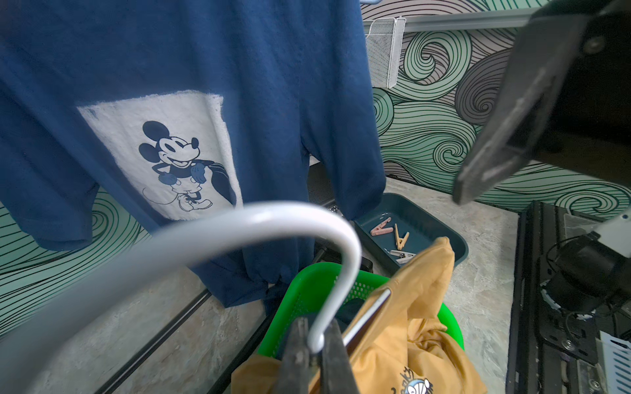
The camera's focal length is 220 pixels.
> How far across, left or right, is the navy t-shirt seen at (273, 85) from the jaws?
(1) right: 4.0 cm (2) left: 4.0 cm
(2) left: 4.0 cm
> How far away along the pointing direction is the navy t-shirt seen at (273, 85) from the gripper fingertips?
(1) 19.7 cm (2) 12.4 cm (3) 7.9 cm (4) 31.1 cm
(1) 19.7 cm
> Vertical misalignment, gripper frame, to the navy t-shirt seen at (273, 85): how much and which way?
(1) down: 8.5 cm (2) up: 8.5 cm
(2) up: 8.5 cm
